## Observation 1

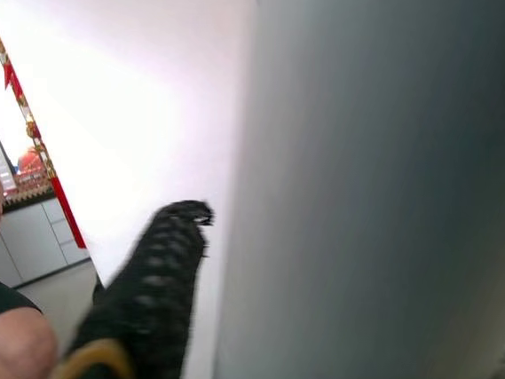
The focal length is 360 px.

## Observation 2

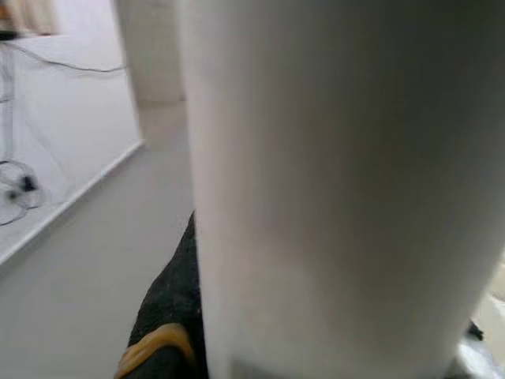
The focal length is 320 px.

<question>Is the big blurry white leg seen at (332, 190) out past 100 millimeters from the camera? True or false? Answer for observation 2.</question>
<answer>false</answer>
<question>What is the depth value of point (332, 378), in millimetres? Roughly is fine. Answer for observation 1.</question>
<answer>69 millimeters</answer>
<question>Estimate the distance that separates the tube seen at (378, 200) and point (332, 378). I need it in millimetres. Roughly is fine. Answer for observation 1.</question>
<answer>36 millimeters</answer>
